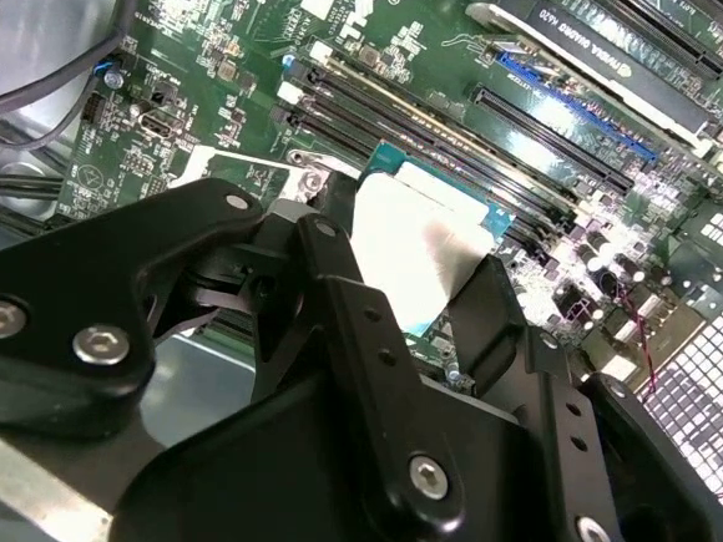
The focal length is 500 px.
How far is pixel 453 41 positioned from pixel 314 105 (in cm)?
6.7

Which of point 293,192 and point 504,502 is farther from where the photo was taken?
point 293,192

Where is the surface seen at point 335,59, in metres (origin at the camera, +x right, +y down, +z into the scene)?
(-0.011, -0.089, 0.207)

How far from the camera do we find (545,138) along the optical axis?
0.23m

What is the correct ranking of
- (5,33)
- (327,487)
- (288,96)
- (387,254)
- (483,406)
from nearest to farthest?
1. (327,487)
2. (483,406)
3. (387,254)
4. (288,96)
5. (5,33)

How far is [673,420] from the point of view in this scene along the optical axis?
0.755 ft

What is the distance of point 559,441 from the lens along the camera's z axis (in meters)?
0.08

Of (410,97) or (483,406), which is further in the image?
(410,97)

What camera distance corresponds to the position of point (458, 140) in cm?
23.2

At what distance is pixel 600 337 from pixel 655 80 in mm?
158

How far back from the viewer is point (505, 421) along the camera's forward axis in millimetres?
93

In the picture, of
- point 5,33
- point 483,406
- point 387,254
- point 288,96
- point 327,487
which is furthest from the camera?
point 5,33

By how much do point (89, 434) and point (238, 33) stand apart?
0.20m

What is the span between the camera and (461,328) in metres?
0.15

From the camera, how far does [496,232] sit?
0.15 meters

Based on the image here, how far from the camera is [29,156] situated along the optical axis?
0.26m

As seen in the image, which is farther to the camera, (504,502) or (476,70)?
(476,70)

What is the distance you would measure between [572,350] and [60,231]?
272 mm

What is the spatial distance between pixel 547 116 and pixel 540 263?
0.233ft

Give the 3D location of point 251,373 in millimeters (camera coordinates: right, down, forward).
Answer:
(-63, 58, 285)

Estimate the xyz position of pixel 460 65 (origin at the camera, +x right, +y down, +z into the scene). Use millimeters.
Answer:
(45, -92, 219)

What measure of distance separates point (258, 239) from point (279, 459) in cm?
5.7

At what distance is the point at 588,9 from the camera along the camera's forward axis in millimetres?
208
